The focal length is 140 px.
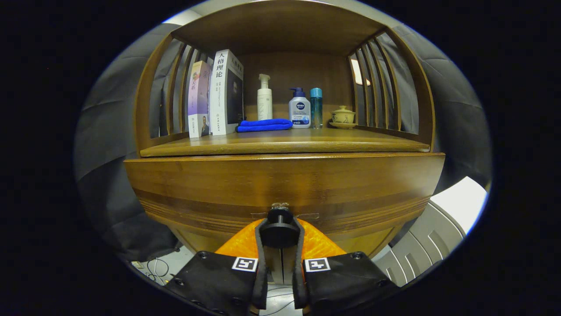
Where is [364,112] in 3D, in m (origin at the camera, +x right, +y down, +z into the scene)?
(0.260, -0.189, 0.378)

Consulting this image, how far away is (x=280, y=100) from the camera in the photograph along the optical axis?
45.3cm

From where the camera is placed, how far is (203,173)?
0.152 meters

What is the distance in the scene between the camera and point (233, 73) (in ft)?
0.989

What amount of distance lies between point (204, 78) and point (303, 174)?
1.193 feet

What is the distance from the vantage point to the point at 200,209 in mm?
172

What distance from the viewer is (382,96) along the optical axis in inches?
10.67

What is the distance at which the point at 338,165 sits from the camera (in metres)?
0.147

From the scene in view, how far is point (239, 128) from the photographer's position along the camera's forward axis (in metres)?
0.323

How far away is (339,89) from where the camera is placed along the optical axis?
429 mm

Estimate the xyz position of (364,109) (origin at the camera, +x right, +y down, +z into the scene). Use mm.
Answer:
(260, -199, 375)

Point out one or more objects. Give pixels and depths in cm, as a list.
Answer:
- small lidded teacup (343, 116): 37.6 cm
- white pump bottle (264, 98): 36.0 cm
- round dark knob (279, 228): 11.8 cm
- folded blue cloth (264, 125): 33.5 cm
- teal bottle (316, 107): 37.4 cm
- countertop (285, 145): 15.4 cm

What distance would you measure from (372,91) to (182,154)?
18.84 inches

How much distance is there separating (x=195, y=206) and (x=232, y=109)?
0.290m

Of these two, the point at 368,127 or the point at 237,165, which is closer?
the point at 237,165

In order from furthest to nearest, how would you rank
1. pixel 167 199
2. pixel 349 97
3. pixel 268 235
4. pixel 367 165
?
pixel 349 97, pixel 167 199, pixel 367 165, pixel 268 235

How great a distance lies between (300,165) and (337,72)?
0.505 meters

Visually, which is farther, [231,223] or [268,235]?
[231,223]
